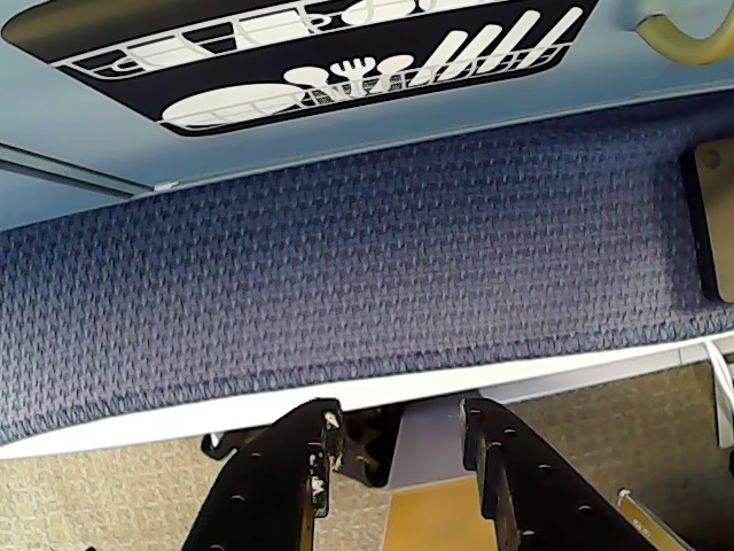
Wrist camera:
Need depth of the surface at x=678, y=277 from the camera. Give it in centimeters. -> 26.4
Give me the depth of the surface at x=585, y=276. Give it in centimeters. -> 26.5
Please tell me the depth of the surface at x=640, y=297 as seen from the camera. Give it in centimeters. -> 26.5
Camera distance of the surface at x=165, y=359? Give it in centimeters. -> 27.3
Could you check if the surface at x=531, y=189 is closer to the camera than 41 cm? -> yes
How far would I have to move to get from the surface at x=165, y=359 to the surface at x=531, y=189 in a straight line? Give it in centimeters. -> 14.5
